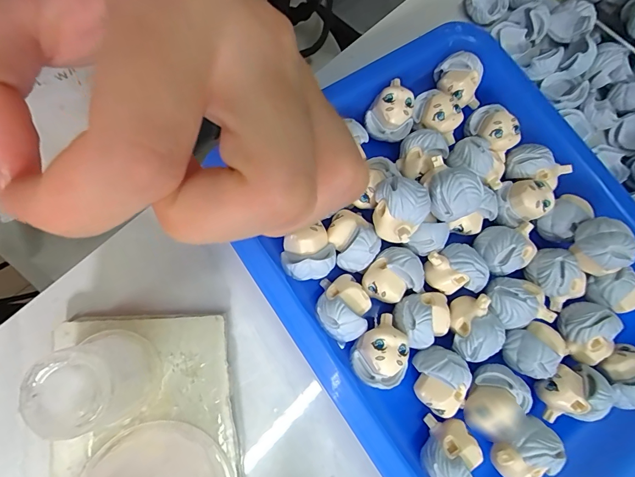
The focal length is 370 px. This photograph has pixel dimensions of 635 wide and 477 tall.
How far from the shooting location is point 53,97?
20.5 cm

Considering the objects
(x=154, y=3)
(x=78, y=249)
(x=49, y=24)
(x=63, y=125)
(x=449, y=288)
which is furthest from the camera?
(x=78, y=249)

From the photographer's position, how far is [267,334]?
173mm

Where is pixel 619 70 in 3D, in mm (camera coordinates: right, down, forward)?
(173, -96, 211)

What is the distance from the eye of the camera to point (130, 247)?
0.175m

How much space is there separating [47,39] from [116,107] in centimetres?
4.5

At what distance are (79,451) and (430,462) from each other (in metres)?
0.140

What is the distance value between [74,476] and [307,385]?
0.097m

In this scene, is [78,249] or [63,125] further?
[78,249]

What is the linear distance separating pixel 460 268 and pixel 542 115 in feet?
0.316

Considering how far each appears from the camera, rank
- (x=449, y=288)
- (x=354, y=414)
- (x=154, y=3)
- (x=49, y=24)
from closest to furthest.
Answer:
1. (x=154, y=3)
2. (x=49, y=24)
3. (x=354, y=414)
4. (x=449, y=288)

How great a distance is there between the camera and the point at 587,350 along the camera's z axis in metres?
0.168

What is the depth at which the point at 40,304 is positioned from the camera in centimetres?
16.5

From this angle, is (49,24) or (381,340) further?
(381,340)

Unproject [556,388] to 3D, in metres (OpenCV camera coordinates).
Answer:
(0.106, 0.066, 0.163)

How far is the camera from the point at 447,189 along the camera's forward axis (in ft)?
0.519

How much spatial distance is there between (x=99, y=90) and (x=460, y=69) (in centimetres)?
18.2

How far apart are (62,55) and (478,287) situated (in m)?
0.170

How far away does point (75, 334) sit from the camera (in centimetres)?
15.5

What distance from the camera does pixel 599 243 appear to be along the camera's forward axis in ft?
0.528

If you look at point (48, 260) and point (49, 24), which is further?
point (48, 260)

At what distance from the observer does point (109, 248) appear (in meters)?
0.174

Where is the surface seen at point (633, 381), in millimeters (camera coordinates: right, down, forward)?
(140, 63, 163)
